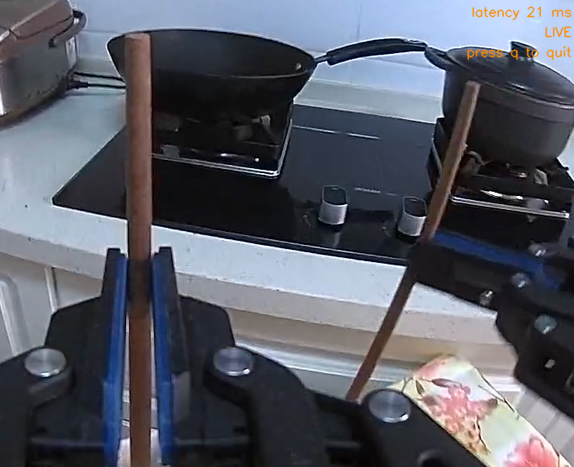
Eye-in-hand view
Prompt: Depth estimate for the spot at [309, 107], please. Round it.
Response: about 93 centimeters

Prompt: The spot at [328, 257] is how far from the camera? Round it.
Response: about 57 centimeters

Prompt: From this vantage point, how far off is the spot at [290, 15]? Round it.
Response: about 92 centimeters

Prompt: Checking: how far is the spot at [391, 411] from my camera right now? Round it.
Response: about 8 centimeters

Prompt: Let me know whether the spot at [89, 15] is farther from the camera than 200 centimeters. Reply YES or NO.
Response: NO

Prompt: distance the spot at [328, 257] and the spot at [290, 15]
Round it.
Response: about 57 centimeters

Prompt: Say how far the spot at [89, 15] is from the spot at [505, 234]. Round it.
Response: about 91 centimeters

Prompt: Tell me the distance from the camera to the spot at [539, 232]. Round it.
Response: about 66 centimeters

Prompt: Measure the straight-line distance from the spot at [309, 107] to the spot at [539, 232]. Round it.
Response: about 49 centimeters

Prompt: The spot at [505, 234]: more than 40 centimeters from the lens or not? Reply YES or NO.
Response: YES

